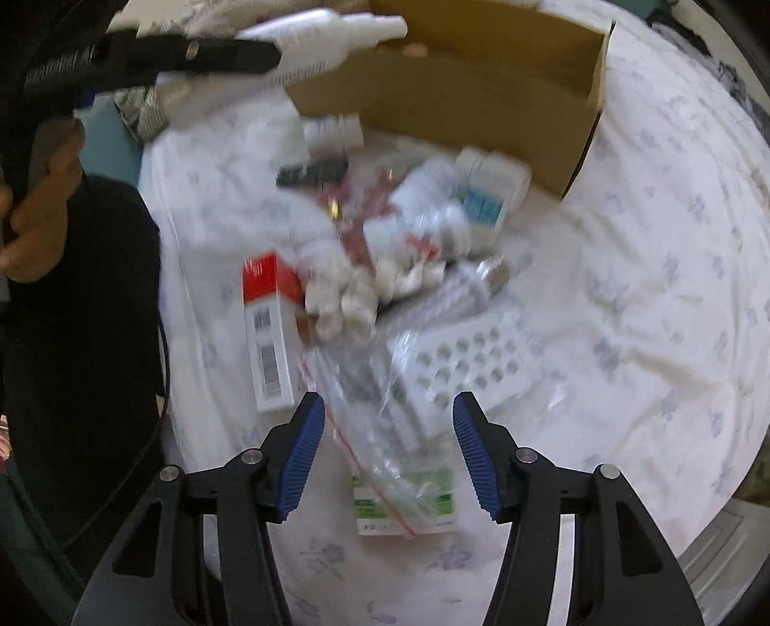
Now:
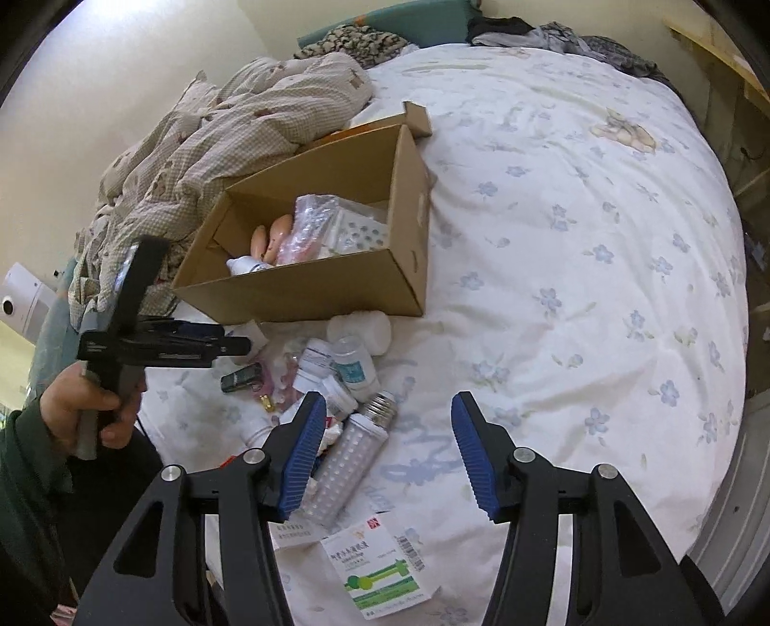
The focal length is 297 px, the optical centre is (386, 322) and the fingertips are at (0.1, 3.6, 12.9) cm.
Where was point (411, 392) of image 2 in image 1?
[524, 271]
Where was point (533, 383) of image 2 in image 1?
[642, 332]
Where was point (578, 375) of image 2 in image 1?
[674, 351]
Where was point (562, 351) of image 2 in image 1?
[669, 320]
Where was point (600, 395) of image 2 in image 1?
[680, 384]
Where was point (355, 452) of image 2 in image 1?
[450, 310]
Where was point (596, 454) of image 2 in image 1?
[655, 437]
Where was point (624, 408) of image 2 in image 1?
[688, 410]
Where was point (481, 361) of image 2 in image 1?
[603, 280]
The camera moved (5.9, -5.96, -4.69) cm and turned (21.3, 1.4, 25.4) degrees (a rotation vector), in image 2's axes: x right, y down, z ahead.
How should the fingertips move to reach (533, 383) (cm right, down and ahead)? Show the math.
Match in image 1: (642, 332)
Lens distortion: too large to triangulate
Depth ≈ 20.1 cm
Right of the camera ≈ 11.1 cm
Down from the camera ≈ 4.6 cm
From the fingertips = (right, down, depth) - fingertips = (11.1, 4.6, 20.1) - (0.1, 3.6, 12.9) = (11.0, 1.0, 7.2) cm
Between the fingers? no
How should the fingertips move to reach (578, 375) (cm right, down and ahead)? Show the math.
Match in image 1: (674, 351)
Lens distortion: too large to triangulate
Depth ≈ 18.9 cm
Right of the camera ≈ 14.6 cm
Down from the camera ≈ 4.1 cm
From the fingertips = (right, down, depth) - fingertips = (14.6, 4.1, 18.9) - (0.1, 3.6, 12.9) = (14.5, 0.5, 6.0) cm
Between the fingers? no
